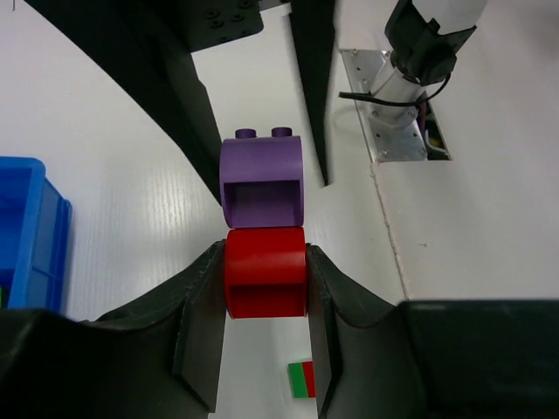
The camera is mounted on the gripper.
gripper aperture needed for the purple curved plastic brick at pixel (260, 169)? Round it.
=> roughly 3 centimetres
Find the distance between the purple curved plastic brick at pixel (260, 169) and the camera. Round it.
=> roughly 13 centimetres
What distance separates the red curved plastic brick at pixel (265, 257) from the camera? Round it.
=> roughly 13 centimetres
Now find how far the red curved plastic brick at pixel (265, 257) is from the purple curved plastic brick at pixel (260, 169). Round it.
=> roughly 3 centimetres
